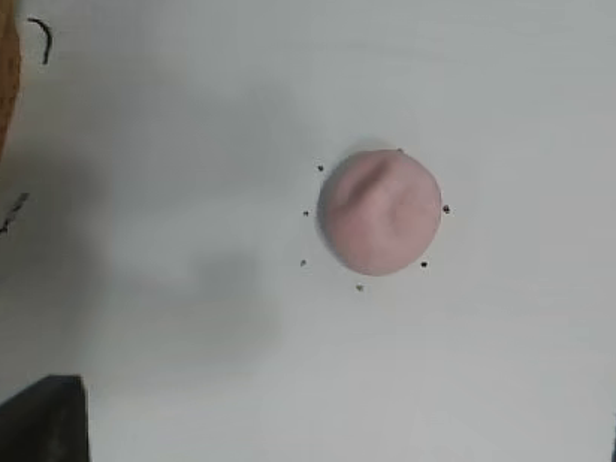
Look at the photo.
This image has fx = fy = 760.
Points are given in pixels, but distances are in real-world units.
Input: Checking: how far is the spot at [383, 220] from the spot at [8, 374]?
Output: I get 19.4 centimeters.
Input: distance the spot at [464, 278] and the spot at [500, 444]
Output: Best guess: 8.0 centimeters.
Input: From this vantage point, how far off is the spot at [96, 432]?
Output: Looks like 37.3 centimeters.
